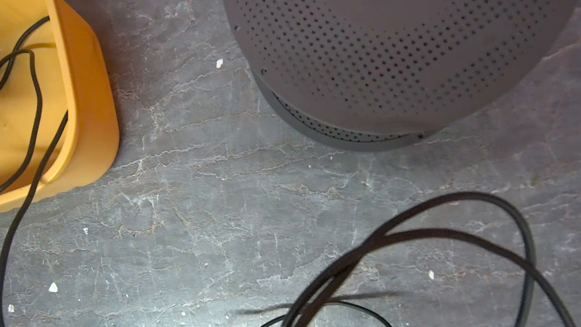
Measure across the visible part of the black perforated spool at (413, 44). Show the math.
Real span ~ 16.8 cm
Edge pixels: (239, 44), (551, 44)
Apparent span = 551 - 239 = 312 px
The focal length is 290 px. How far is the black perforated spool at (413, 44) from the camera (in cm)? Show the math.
Depth = focal length * real span / apparent span = 290 * 16.8 / 312 = 15.6 cm
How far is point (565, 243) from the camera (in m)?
0.208
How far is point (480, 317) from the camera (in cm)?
21.5
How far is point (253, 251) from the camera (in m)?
0.238
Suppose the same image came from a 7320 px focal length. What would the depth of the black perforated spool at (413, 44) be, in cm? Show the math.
Depth = focal length * real span / apparent span = 7320 * 16.8 / 312 = 394.2 cm
